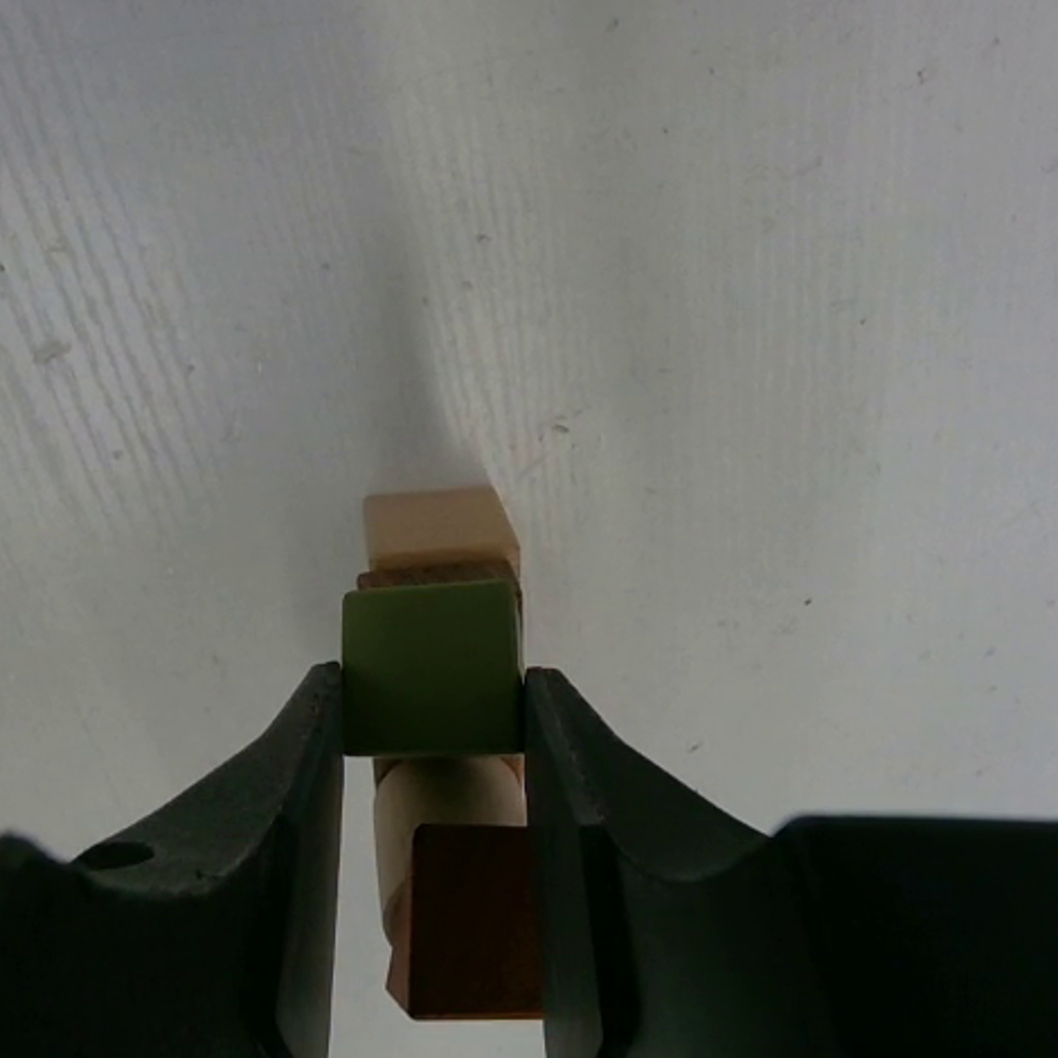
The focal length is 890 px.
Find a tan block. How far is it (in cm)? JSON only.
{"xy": [440, 530], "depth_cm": 18.2}
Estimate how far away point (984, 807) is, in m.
0.25
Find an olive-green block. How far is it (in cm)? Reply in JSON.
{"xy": [431, 662], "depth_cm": 14.2}
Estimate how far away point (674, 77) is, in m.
0.16
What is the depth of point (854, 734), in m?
0.24
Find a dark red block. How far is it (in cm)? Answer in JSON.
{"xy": [478, 919], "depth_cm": 13.2}
